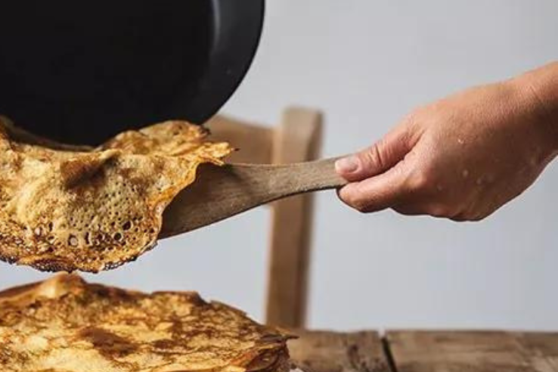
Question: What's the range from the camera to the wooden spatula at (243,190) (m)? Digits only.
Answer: 1.197

